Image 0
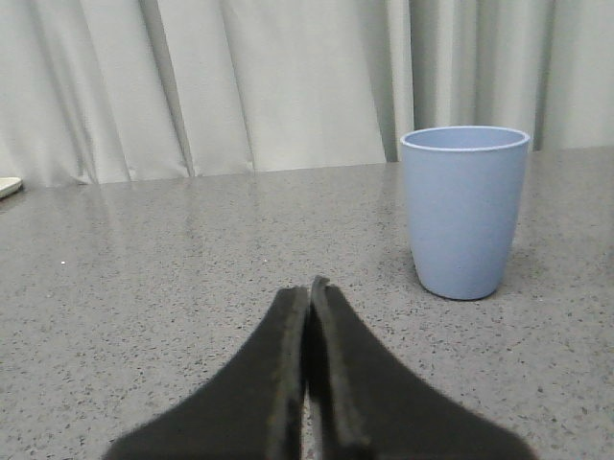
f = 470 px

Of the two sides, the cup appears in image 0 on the right.
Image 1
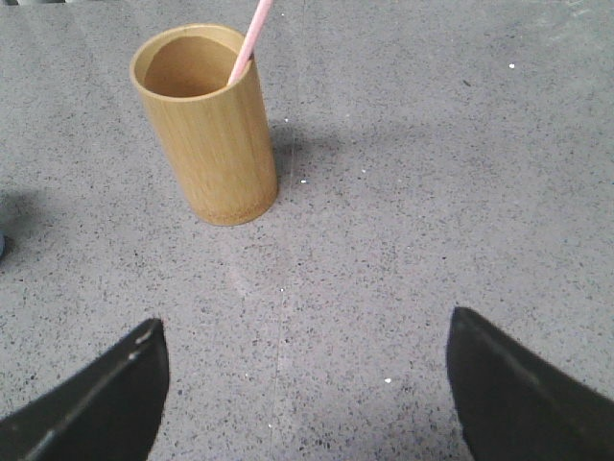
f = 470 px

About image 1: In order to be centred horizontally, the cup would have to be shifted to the right.
